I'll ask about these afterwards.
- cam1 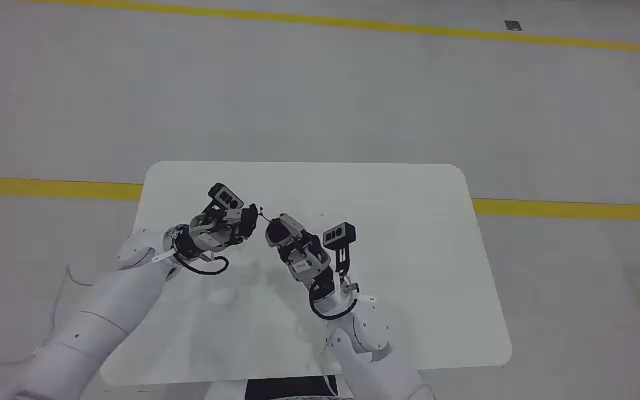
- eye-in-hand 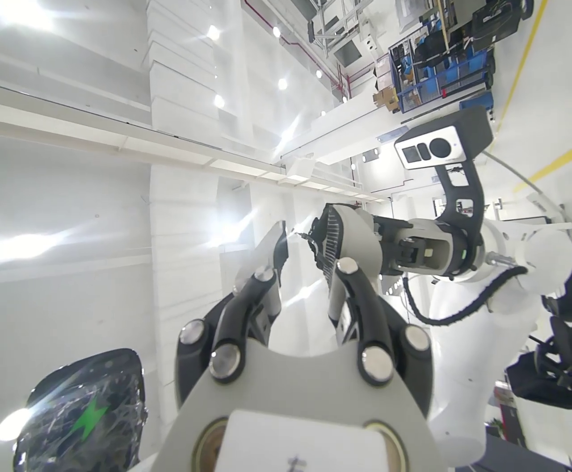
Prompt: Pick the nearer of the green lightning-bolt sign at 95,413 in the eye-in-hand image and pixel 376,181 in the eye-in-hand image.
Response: The green lightning-bolt sign at 95,413 in the eye-in-hand image and pixel 376,181 in the eye-in-hand image differ in depth, and the closer of them is the green lightning-bolt sign at 95,413 in the eye-in-hand image.

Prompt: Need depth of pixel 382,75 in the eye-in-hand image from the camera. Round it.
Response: Pixel 382,75 in the eye-in-hand image lies at roughly 430 centimetres from the camera.

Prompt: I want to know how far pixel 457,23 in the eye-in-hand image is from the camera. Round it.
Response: Looking through the camera, pixel 457,23 in the eye-in-hand image is about 258 centimetres away.

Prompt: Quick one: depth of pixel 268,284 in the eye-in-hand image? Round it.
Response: The camera sees pixel 268,284 in the eye-in-hand image at a depth of 9 centimetres.

